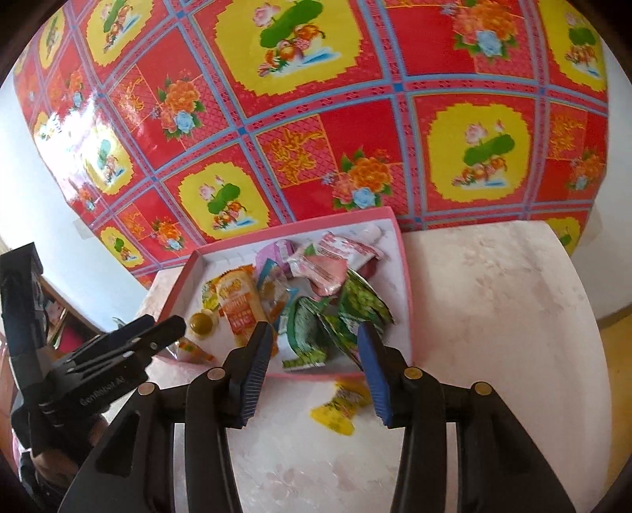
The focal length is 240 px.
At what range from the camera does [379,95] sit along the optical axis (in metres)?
0.160

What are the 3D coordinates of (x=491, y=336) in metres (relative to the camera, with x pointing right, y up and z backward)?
(0.138, -0.057, -0.149)

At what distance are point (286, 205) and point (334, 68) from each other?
158mm

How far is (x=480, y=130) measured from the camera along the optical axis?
158mm

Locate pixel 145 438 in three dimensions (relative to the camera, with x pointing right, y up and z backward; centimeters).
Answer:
(-4.9, -4.9, -4.2)

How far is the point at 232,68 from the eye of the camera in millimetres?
151

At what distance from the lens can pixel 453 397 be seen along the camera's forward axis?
0.065m

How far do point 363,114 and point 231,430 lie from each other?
0.979 feet

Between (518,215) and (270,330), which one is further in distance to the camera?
(518,215)

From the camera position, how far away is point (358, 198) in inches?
9.68

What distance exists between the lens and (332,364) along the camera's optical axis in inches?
7.25

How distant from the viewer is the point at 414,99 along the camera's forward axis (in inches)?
6.12

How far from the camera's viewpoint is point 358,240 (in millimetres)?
256

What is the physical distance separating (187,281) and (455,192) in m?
0.355

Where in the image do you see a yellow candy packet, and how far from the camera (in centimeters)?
(340, 407), 13.8 centimeters

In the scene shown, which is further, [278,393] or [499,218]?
[499,218]

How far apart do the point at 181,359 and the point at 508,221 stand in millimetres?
389

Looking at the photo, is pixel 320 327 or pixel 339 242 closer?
pixel 320 327

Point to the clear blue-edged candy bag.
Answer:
(277, 296)
